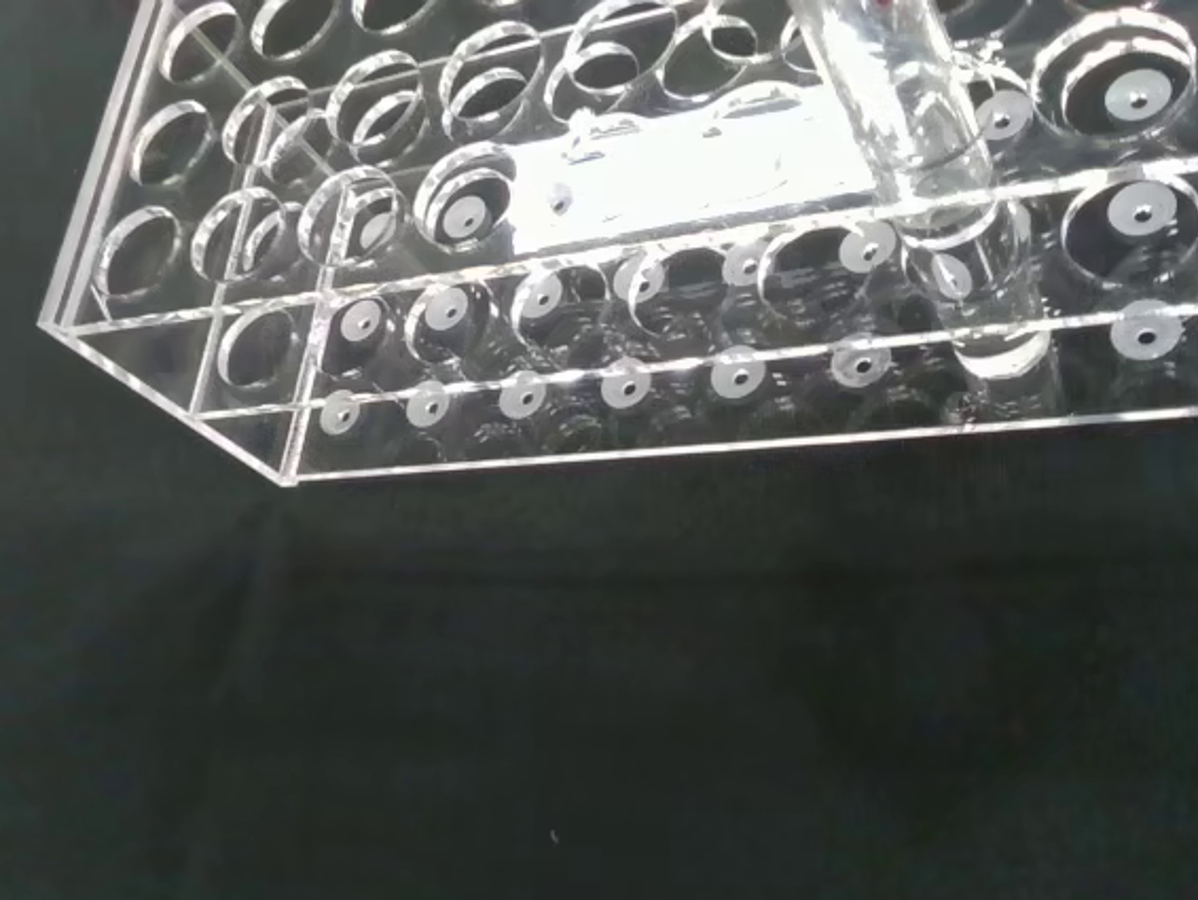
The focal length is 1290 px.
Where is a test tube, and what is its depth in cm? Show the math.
Location: (928, 181)
Opposite edges: (848, 112), (955, 62)
Apparent size = √((955 − 848)² + (112 − 62)²) = 118 px
Physical size ≈ 1.5 cm
Distance = focal length × physical size / apparent size = 1290 × 1.5 / 118 = 16.4 cm
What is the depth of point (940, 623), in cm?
21.9
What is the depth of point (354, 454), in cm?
29.2
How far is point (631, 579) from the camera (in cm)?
24.9
